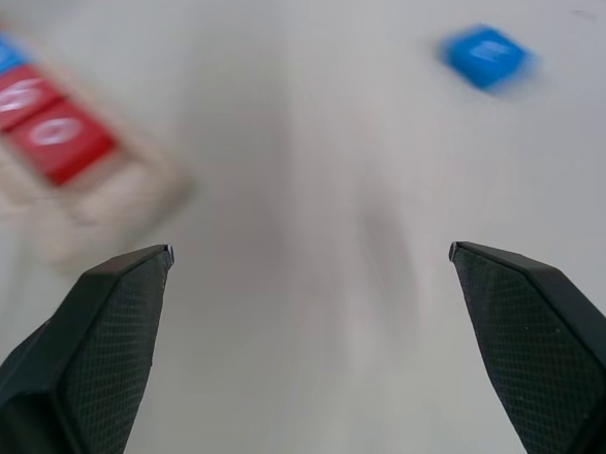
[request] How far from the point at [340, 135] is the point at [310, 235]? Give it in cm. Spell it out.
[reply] five centimetres
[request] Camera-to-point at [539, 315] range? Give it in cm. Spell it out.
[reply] seven centimetres
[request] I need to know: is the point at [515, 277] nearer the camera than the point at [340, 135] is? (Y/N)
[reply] Y
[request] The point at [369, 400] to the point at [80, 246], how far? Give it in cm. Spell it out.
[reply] eleven centimetres
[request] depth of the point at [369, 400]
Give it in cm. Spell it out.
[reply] thirteen centimetres
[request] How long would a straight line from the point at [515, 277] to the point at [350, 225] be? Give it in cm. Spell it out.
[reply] nine centimetres
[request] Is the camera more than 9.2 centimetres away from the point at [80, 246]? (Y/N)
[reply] Y
